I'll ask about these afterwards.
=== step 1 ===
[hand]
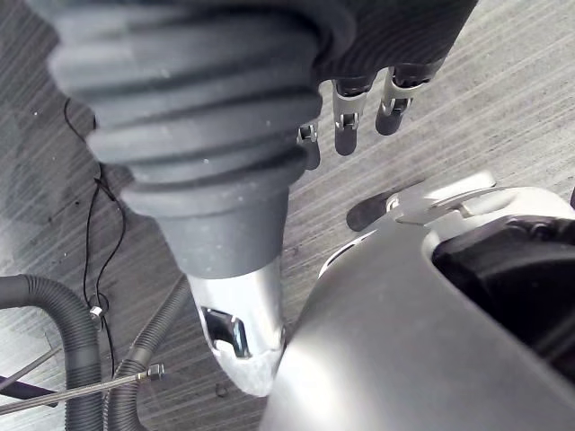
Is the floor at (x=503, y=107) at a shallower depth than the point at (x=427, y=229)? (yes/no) no
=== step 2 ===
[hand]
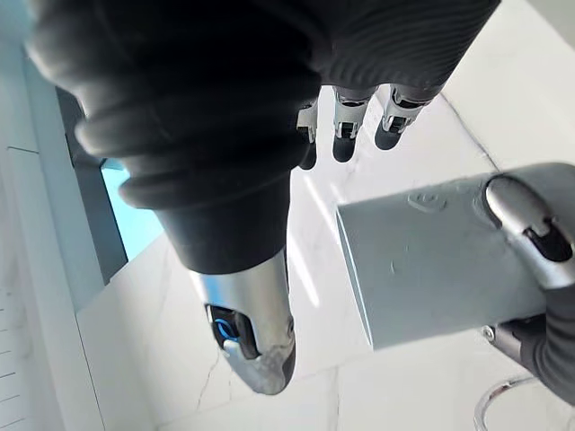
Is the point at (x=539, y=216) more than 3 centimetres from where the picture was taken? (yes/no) yes
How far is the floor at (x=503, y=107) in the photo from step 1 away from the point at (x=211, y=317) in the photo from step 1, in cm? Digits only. 71.8
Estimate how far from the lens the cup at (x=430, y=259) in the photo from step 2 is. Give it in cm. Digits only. 9.2
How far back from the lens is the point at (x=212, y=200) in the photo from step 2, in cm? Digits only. 5.4
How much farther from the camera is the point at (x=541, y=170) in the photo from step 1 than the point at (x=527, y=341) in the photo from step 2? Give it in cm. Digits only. 44.5
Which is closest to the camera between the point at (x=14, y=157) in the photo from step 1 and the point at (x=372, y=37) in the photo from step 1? point at (x=372, y=37) in the photo from step 1
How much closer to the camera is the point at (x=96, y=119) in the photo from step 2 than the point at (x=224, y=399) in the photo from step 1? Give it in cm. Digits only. 71.0
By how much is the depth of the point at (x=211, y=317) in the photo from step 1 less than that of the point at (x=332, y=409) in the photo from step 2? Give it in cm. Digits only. 55.7
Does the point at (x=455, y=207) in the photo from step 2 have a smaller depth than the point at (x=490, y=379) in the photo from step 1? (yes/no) no
